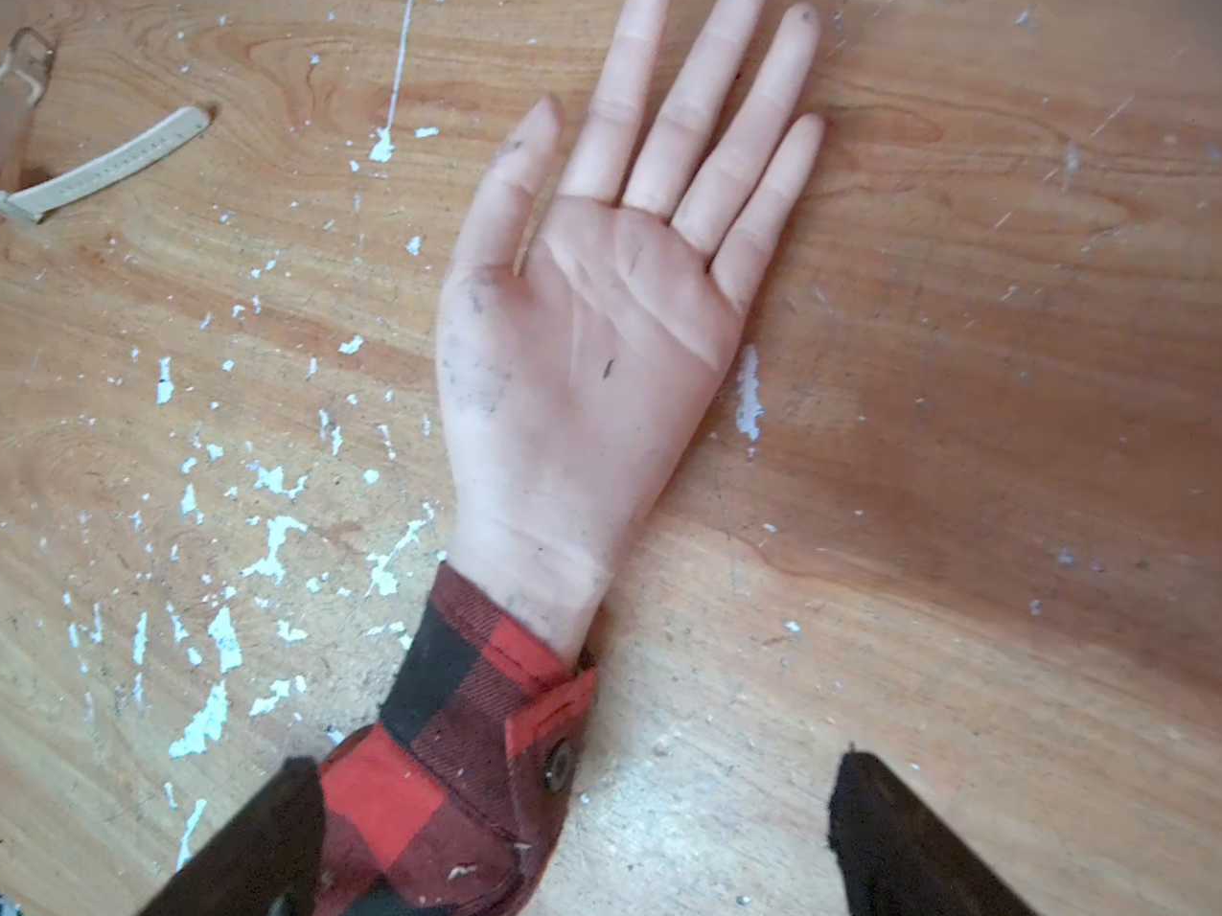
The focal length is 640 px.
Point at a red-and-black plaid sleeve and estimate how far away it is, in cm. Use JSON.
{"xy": [448, 782], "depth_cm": 16.5}
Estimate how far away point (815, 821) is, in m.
0.18
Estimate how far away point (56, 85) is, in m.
0.34
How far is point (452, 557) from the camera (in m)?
0.18
